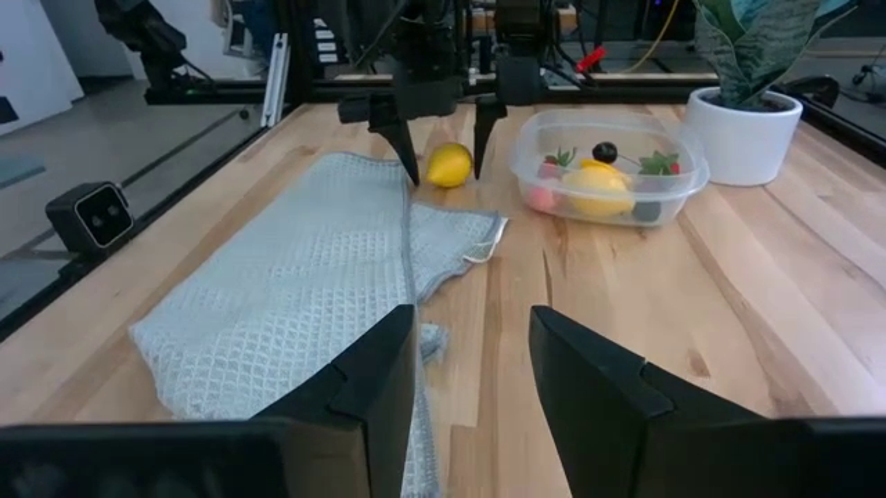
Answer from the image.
Input: What is the direct line distance between the yellow lemon located at (x=450, y=163) and the container located at (x=601, y=195)? No need to be exact. Tell me briefly.
Output: 15 cm
Input: Give me the range from the camera to the yellow lemon located at (x=450, y=163). No need to be exact. Tell me briefly.
Output: It's 44 cm away.
Input: Give me the range from the camera to the dark berry located at (x=607, y=145). No need to be exact. Tell me briefly.
Output: Looks like 47 cm.
Input: Could you tell me whether the yellow lemon located at (x=450, y=163) would fit into a gap 6 cm wide? (yes/no)
Output: yes
